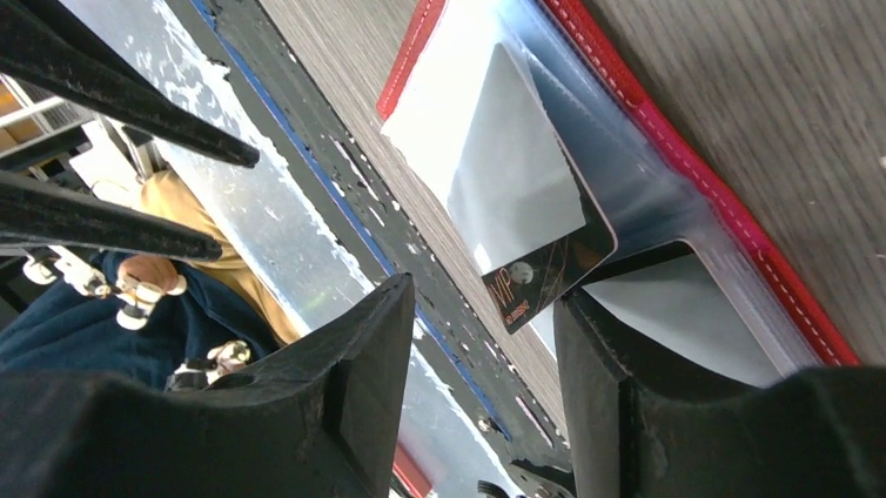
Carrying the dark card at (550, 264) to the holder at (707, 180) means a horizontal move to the right in the frame.
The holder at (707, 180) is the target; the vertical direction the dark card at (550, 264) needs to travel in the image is up.
